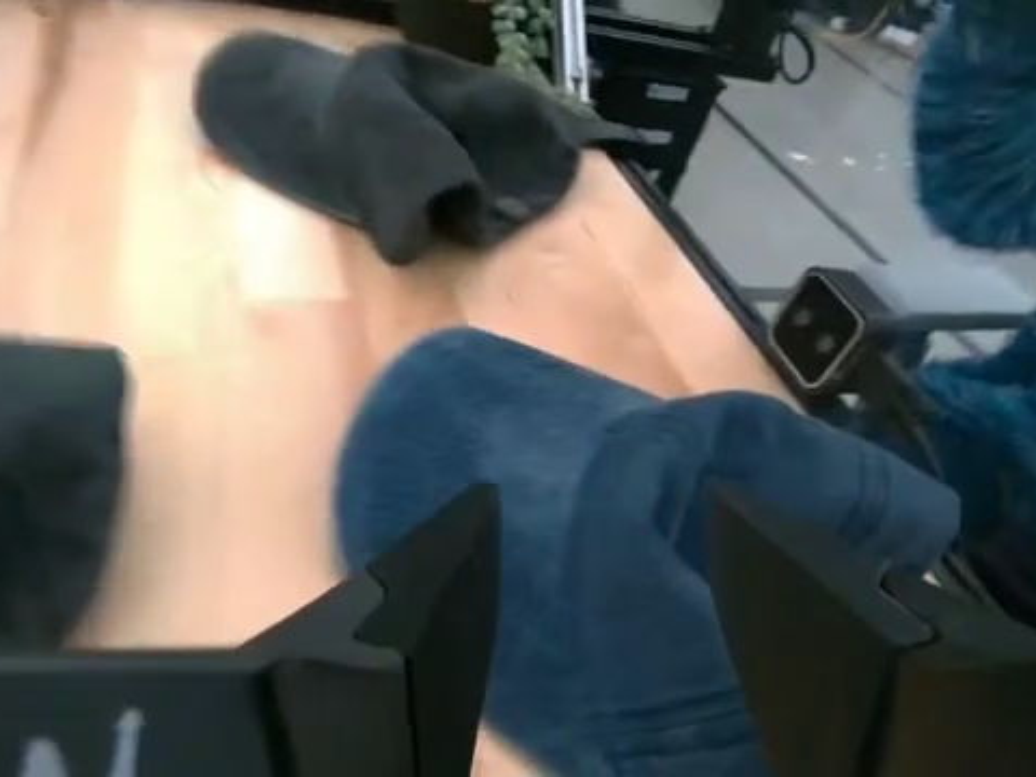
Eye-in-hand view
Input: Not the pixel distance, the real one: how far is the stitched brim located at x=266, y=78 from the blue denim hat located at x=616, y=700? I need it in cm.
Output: about 36.3 cm
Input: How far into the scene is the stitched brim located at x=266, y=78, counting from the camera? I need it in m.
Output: about 0.378 m
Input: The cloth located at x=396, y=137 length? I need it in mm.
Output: about 210 mm
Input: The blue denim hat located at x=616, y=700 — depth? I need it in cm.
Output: about 17.8 cm
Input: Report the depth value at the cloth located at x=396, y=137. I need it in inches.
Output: about 13.7 in
